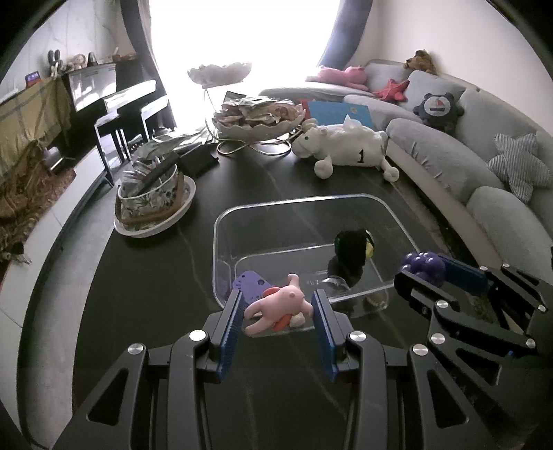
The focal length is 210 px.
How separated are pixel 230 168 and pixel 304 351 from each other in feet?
1.549

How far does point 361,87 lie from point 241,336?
2450 millimetres

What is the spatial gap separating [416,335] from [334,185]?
35.8 cm

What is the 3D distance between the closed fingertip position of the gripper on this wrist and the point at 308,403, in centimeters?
16.5

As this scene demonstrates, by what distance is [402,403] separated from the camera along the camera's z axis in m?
0.052

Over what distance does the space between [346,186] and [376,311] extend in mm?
306

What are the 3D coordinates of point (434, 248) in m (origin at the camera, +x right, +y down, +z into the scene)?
(0.311, 0.015, 0.338)

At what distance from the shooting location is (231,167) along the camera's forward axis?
0.538 meters

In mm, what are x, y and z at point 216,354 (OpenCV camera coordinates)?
(-24, 45, 73)

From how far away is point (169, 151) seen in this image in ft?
1.512

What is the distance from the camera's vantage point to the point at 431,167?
0.768m

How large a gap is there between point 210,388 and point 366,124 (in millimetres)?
797

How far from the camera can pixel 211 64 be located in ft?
1.233

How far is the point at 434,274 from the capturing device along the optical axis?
0.115 meters

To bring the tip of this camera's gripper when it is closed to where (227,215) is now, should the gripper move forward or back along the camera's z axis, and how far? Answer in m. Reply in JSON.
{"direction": "forward", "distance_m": 0.135}

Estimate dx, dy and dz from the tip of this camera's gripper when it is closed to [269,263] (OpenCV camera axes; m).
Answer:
(-0.012, 0.001, 0.195)

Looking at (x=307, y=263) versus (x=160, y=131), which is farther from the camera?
(x=160, y=131)

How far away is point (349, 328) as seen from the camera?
8.6cm

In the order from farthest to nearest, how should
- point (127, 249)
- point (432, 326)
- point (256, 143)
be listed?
point (256, 143)
point (127, 249)
point (432, 326)

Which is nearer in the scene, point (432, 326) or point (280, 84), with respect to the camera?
point (432, 326)

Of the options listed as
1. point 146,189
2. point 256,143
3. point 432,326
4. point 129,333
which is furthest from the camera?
point 256,143

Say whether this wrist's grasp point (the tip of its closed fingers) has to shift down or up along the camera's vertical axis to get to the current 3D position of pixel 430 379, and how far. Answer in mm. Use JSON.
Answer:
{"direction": "down", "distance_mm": 17}

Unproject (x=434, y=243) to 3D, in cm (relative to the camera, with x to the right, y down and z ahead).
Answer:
(31.8, 0.6, 34.7)

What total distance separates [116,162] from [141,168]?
1.975 m

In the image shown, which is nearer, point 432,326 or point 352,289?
point 432,326

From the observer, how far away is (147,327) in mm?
248

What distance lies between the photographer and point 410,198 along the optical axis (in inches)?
42.98
